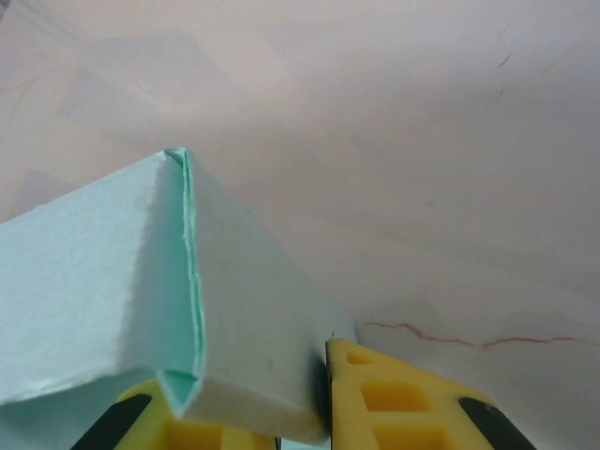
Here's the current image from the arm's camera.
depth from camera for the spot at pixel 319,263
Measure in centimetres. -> 15.2 cm
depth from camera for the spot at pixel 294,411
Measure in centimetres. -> 6.4 cm
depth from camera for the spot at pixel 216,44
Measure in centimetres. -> 23.2 cm
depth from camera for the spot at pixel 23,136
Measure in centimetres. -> 35.2 cm
